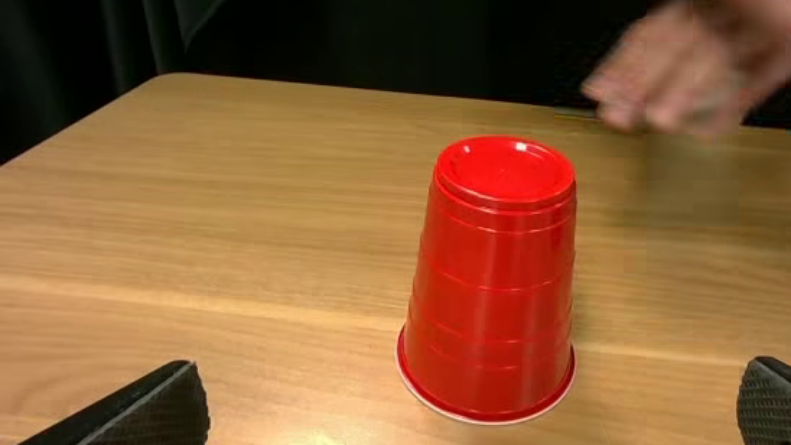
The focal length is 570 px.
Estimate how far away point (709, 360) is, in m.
0.310
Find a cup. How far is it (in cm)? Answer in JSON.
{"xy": [485, 354], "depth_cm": 23.8}
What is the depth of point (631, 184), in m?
0.478
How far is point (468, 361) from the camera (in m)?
0.241
